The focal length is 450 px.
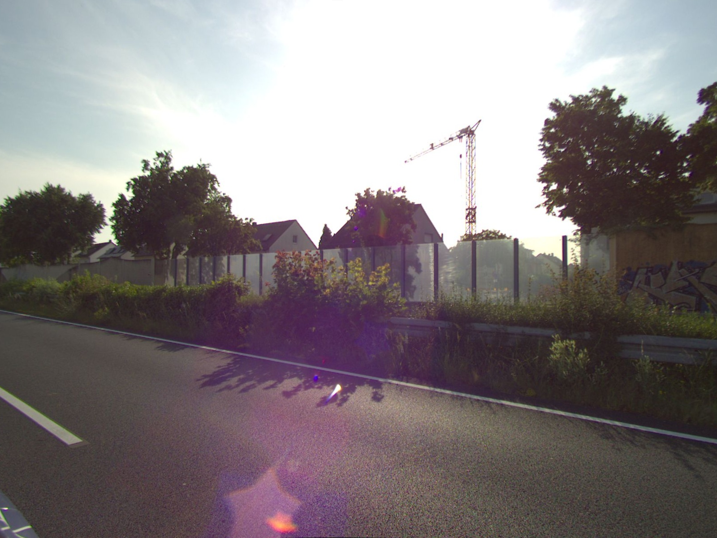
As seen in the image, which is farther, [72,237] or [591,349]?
[72,237]

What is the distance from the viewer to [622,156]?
17.8m

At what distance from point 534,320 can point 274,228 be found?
206 ft

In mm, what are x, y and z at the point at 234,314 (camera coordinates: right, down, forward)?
(-3042, 1075, 10839)

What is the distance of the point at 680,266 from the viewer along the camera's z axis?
15.5 m

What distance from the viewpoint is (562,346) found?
6.15 m

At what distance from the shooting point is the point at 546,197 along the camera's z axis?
21300 mm

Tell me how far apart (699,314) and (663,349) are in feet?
1.85

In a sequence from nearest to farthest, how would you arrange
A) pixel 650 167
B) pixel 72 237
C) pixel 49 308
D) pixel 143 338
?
pixel 143 338, pixel 49 308, pixel 650 167, pixel 72 237

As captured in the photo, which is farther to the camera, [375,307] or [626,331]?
[375,307]

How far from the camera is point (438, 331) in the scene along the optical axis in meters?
7.33

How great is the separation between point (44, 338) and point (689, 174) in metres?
21.9

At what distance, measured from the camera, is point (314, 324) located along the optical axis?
9.17m

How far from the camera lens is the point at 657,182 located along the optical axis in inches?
791

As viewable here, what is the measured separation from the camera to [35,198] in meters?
68.0

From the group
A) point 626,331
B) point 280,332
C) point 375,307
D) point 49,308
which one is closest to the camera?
point 626,331

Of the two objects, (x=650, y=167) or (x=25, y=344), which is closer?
(x=25, y=344)

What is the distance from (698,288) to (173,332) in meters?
16.4

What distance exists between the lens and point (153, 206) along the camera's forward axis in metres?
43.7

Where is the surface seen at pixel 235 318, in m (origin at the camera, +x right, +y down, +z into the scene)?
(-2.96, 1.16, 10.61)

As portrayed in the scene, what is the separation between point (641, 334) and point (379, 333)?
4.01m

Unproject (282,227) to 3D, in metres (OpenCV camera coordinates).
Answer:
(-11.43, -6.02, 66.03)

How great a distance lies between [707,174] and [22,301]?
30158 mm
